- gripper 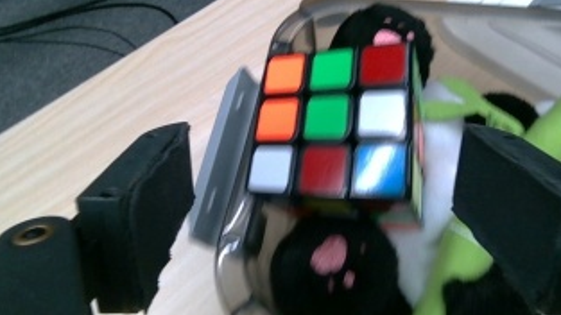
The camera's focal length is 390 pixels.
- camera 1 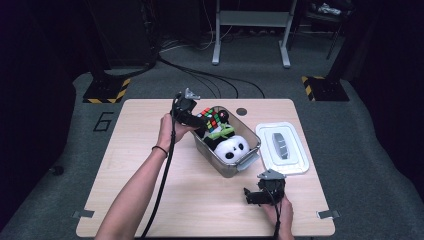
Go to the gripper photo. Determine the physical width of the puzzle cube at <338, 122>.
around 0.06 meters
